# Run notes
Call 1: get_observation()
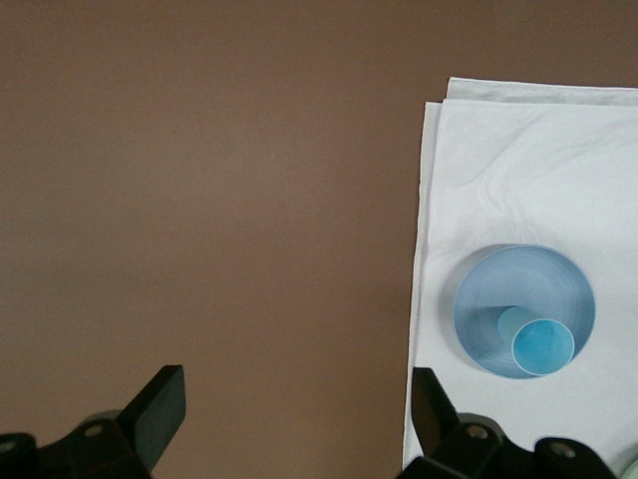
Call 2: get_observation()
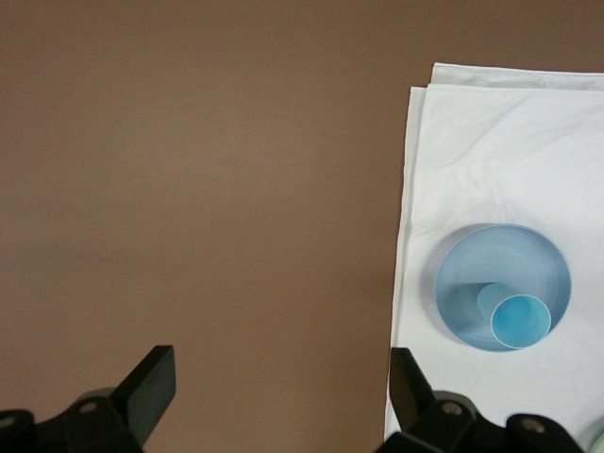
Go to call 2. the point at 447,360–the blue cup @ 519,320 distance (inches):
5.2
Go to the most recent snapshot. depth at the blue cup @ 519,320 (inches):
20.3
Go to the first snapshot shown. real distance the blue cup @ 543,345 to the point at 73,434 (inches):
22.1
